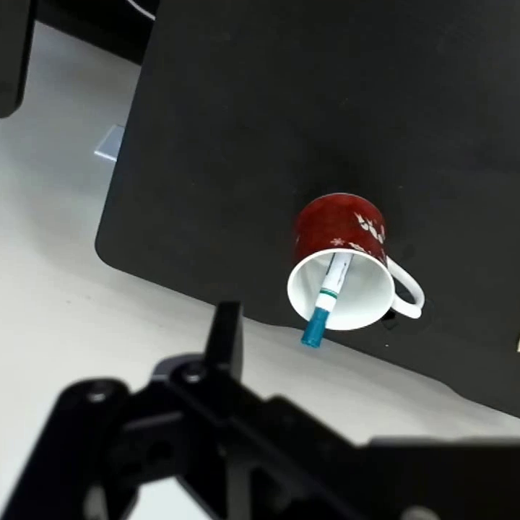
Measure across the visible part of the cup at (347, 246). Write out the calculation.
Real size ~ 12.5 cm
Opposite edges: (338, 193), (361, 326)
Size in pixels = sqrt((361 - 338)**2 + (326 - 193)**2) = 135 px
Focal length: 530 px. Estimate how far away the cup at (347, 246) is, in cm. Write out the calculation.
Depth = focal length * real size / size in pixels = 530 * 12.5 / 135 = 49.1 cm
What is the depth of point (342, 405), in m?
0.69
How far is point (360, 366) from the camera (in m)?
0.74
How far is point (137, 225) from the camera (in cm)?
54.1
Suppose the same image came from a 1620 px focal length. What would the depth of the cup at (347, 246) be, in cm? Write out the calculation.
Depth = focal length * real size / size in pixels = 1620 * 12.5 / 135 = 150.0 cm
